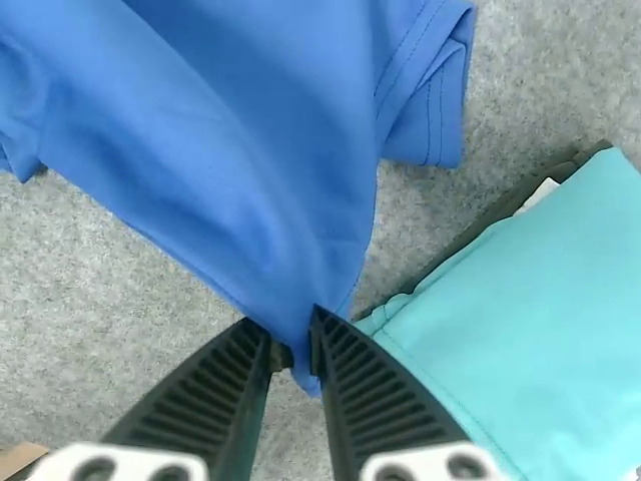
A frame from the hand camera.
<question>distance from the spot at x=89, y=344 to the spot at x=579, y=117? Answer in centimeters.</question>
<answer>Approx. 30 cm.</answer>
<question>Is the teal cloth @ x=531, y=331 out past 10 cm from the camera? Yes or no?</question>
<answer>Yes.</answer>
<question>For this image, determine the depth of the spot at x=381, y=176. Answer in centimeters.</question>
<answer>Approx. 25 cm.</answer>
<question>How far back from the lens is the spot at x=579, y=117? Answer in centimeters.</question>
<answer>Approx. 25 cm.</answer>
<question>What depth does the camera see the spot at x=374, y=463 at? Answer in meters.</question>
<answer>Approx. 0.07 m.</answer>
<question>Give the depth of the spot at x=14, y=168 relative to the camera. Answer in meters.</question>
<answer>Approx. 0.22 m.</answer>
